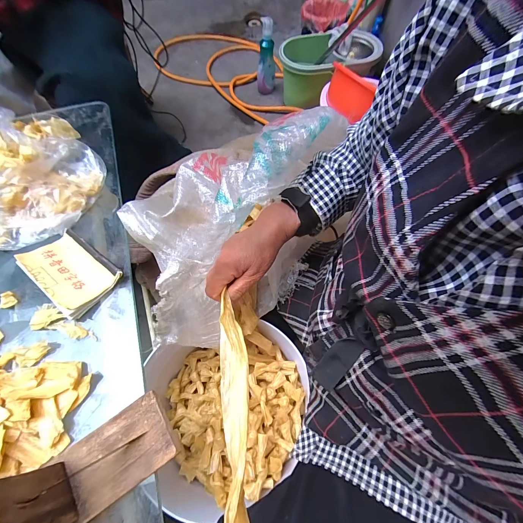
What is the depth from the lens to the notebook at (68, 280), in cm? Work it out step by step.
Edges: (19, 253), (78, 318)
Real size across the view: about 13.6 cm
Apparent size = sqrt((78 - 19)^2 + (318 - 253)^2) = 88 px
Focal length: about 260 px
Depth = focal length * real size / apparent size = 260 * 13.6 / 88 = 40.2 cm
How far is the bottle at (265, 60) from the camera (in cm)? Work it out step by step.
Edges: (269, 17), (264, 95)
Real size across the view: about 37.4 cm
Apparent size = sqrt((269 - 264)^2 + (95 - 17)^2) = 78 px
Depth = focal length * real size / apparent size = 260 * 37.4 / 78 = 124.7 cm
